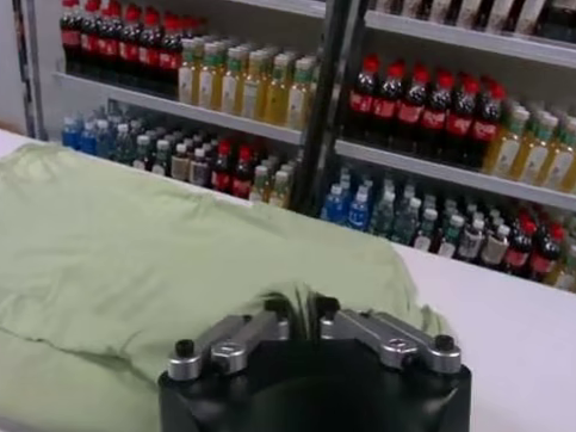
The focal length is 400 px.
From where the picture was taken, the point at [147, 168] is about 139 cm away.
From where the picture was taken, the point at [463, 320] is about 38 cm away.
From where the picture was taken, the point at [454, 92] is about 111 cm away.
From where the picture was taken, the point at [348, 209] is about 127 cm away.
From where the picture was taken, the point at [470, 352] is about 34 cm away.
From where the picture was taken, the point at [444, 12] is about 105 cm away.
